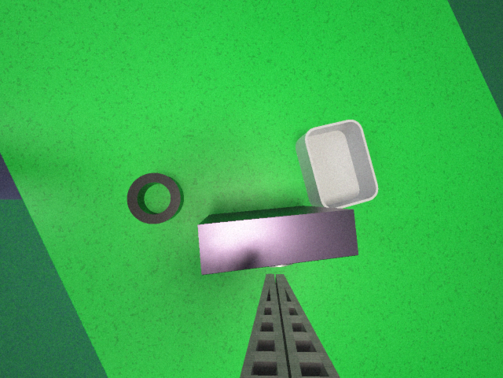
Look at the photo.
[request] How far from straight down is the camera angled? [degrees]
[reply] ~7 deg
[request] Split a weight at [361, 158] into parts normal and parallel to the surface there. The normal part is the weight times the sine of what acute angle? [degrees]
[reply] ~0 deg
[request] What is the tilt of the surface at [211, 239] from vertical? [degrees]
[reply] ~90 deg
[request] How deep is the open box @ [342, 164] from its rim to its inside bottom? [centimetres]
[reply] ~3 cm
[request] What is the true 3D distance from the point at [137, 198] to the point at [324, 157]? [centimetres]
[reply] ~21 cm
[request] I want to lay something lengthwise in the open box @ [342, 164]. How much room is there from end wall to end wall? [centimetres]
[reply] ~8 cm
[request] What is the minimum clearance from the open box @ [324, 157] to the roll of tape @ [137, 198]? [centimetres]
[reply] ~14 cm
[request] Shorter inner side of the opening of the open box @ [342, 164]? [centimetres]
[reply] ~6 cm
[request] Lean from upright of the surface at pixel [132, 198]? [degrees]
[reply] ~90 deg
